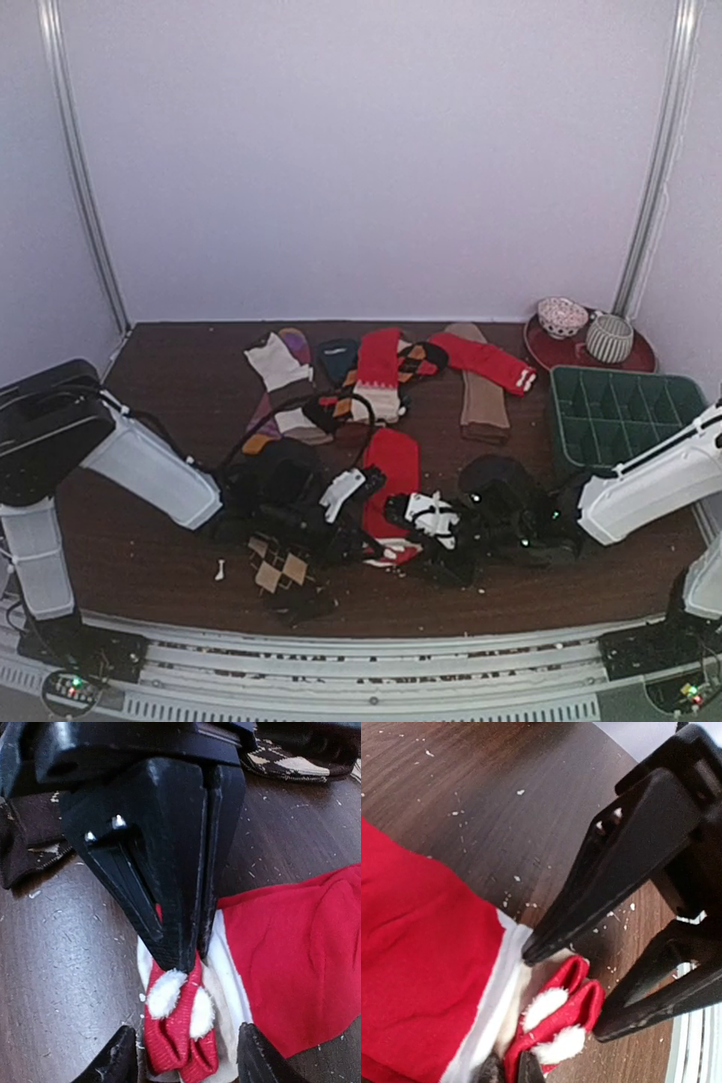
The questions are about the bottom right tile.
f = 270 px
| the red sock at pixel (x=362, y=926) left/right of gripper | Left. |
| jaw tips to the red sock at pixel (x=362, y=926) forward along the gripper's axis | 0.015 m. |
